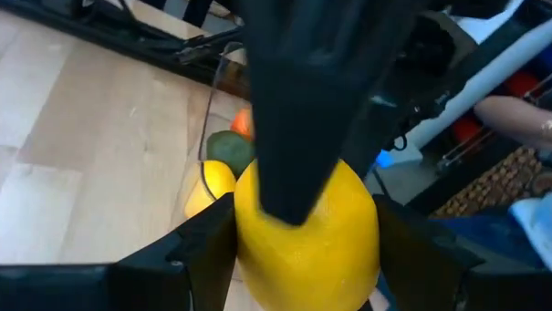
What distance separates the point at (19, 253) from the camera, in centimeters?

Maybe 20.3 cm.

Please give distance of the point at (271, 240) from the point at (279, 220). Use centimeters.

About 0.9 cm apart.

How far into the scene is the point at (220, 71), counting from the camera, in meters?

Roughly 0.466 m.

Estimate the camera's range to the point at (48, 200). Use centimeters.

Roughly 23.4 cm from the viewpoint.

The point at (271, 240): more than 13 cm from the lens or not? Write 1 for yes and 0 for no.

0

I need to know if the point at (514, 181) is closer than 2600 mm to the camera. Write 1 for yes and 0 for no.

1

